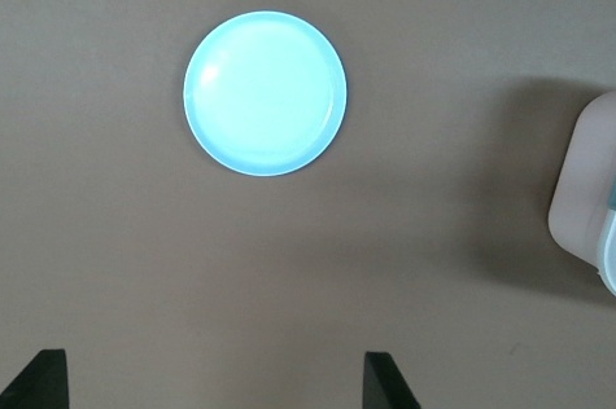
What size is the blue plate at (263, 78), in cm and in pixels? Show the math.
Physical span ≈ 18.5 cm
Edges: (265, 12), (265, 175)
Apparent span = 175 - 12 = 163 px
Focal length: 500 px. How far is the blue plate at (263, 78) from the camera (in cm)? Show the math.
Depth = focal length · physical span / apparent span = 500 · 18.5 / 163 = 56.7 cm
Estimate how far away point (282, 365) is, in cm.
64.7
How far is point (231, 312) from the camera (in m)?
0.64
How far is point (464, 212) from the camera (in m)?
0.61
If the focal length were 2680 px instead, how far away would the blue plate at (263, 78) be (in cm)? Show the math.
Depth = focal length · physical span / apparent span = 2680 · 18.5 / 163 = 304.2 cm
